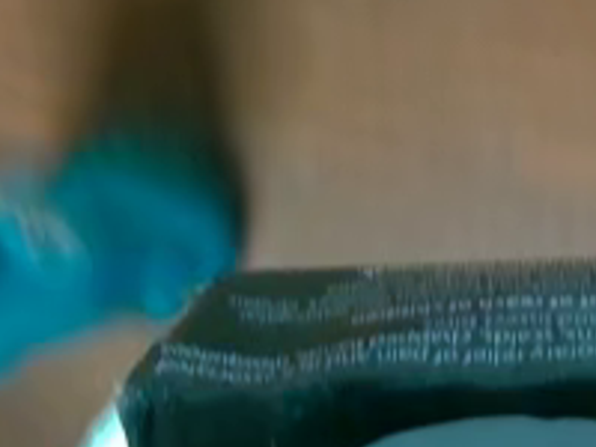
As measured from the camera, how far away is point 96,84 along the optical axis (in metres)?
0.345

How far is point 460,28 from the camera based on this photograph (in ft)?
0.962

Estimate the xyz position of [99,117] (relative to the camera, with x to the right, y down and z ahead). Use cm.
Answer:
(-6.4, -3.6, 34.6)

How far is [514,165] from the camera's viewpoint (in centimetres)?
29.0

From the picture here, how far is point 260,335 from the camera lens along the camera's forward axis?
0.277 feet

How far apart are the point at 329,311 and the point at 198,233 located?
0.230 meters

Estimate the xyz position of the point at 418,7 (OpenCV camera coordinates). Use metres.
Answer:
(0.038, -0.067, 0.298)

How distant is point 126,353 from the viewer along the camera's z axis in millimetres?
349

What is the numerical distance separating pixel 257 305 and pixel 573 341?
30 millimetres

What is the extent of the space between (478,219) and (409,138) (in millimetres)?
33

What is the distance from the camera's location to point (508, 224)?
29.2 centimetres

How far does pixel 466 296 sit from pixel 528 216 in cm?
21.1

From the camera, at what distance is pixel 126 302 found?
0.300 metres

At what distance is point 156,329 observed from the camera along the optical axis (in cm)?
34.1

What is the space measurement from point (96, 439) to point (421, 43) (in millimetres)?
177

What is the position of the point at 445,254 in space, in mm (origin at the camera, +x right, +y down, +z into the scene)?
(47, 10, 301)

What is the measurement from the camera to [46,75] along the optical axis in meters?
0.352
